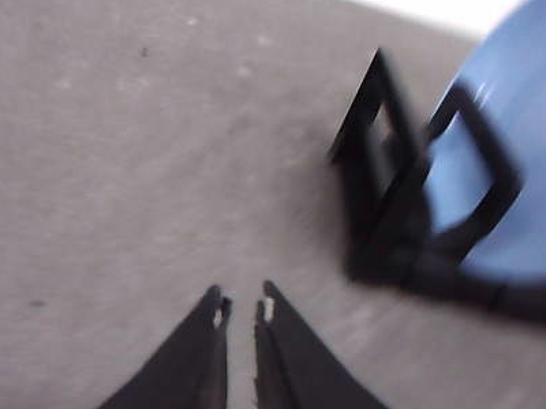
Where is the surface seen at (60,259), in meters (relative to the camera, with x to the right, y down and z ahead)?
(-0.091, 0.024, 0.265)

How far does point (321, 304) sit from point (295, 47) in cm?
28.4

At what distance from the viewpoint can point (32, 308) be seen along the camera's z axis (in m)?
0.242

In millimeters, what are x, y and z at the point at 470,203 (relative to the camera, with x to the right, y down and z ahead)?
(108, -1, 349)

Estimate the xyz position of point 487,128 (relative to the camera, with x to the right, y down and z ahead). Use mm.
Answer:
(117, -42, 344)

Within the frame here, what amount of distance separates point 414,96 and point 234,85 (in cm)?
16.2

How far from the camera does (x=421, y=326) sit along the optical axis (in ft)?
0.989

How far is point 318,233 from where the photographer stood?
13.05 inches

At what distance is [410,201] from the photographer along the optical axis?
0.303 meters

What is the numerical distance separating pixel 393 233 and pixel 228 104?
0.153 m

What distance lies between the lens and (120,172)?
12.62 inches

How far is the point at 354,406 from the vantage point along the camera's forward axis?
84mm

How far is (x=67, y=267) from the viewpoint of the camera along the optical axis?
26.2cm

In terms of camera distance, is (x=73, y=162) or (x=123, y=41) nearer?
(x=73, y=162)

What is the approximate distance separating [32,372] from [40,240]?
6.6 cm

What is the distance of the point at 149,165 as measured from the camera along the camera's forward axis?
33.2 centimetres

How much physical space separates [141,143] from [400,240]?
0.150 meters

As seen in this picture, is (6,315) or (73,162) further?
(73,162)

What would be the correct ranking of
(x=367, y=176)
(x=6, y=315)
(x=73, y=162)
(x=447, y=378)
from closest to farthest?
(x=6, y=315), (x=447, y=378), (x=73, y=162), (x=367, y=176)

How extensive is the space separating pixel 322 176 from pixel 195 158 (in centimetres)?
7.9

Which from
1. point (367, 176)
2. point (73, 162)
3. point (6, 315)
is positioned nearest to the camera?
point (6, 315)

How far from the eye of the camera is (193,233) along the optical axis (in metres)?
0.302

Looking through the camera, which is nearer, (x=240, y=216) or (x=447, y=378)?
(x=447, y=378)
